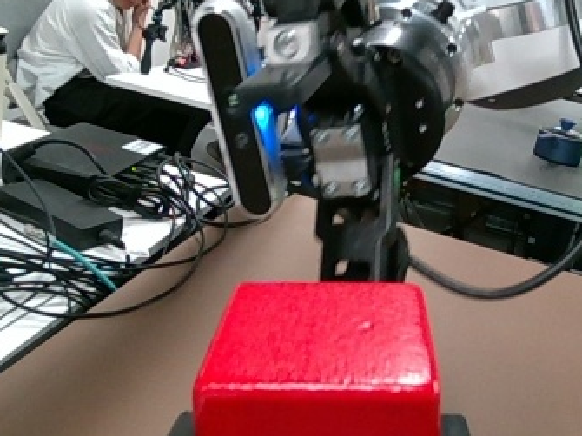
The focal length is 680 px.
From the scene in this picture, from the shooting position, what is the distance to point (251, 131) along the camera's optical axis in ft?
1.137

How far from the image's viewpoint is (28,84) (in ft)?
9.047

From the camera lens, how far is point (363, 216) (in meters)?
0.358

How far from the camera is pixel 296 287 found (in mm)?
174

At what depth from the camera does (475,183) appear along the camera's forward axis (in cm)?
199.9

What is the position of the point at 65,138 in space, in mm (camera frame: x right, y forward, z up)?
(-412, 1282, 148)

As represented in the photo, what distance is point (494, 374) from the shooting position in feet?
2.846

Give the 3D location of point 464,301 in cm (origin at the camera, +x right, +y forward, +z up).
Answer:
(27.9, 106.1, -13.4)

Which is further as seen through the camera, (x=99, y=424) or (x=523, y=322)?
(x=523, y=322)

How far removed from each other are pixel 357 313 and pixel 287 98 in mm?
173

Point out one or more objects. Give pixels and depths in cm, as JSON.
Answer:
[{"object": "red block", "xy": [317, 422], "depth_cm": 13.3}]

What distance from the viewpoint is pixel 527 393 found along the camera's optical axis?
0.836 meters

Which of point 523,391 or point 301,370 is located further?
point 523,391

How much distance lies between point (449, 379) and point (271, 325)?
732mm

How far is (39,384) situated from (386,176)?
0.499 meters

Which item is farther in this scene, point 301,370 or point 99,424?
point 99,424

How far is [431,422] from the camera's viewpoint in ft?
0.430

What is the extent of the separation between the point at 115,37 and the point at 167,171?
4.925 ft
